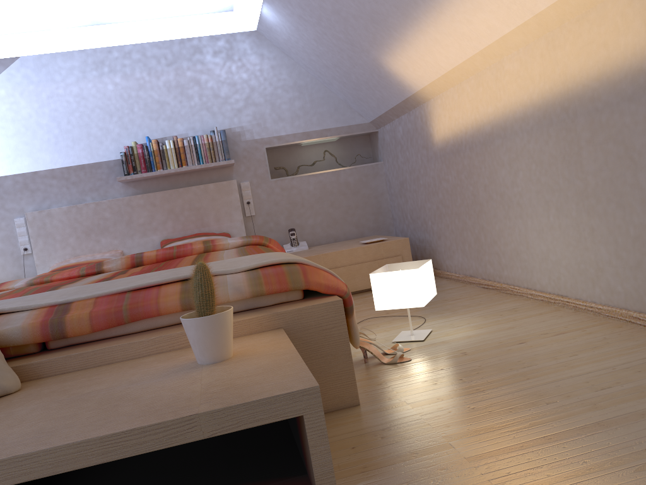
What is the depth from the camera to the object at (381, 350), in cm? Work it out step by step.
Edges: (359, 345), (411, 359)
Real size parallel to the image plane ≈ 21.9 cm
Size in pixels = √((411 − 359)² + (359 − 345)²) = 54 px
Focal length ≈ 560 px
Distance from the camera = focal length × real size ÷ size in pixels = 560 × 21.9 ÷ 54 = 227.1 cm
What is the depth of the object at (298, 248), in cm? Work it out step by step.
Edges: (284, 248), (307, 245)
Real size parallel to the image plane ≈ 19.5 cm
Size in pixels = √((307 − 284)² + (248 − 245)²) = 23 px
Distance from the camera = focal length × real size ÷ size in pixels = 560 × 19.5 ÷ 23 = 474.8 cm
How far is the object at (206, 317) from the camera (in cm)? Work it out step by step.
Edges: (195, 266), (231, 356)
Real size parallel to the image plane ≈ 26.6 cm
Size in pixels = √((231 − 195)² + (356 − 266)²) = 97 px
Distance from the camera = focal length × real size ÷ size in pixels = 560 × 26.6 ÷ 97 = 153.6 cm
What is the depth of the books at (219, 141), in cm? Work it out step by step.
Edges: (215, 127), (222, 160)
Real size parallel to the image plane ≈ 27.8 cm
Size in pixels = √((222 − 215)² + (160 − 127)²) = 34 px
Distance from the camera = focal length × real size ÷ size in pixels = 560 × 27.8 ÷ 34 = 457.9 cm
